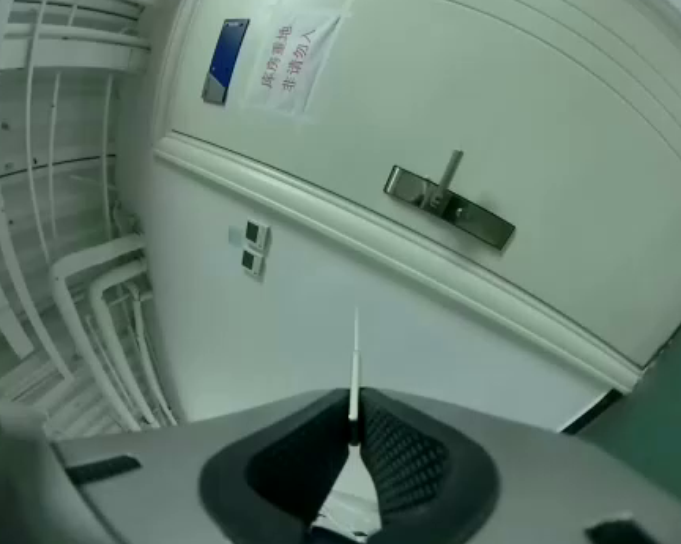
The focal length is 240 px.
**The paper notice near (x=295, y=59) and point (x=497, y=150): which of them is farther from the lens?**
The paper notice near (x=295, y=59)

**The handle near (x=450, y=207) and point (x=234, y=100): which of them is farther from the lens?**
Point (x=234, y=100)

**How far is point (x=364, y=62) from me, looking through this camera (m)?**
0.470 m

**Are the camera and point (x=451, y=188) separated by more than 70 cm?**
No

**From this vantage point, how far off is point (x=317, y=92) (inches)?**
21.2 in

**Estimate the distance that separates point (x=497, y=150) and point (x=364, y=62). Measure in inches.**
15.1 in

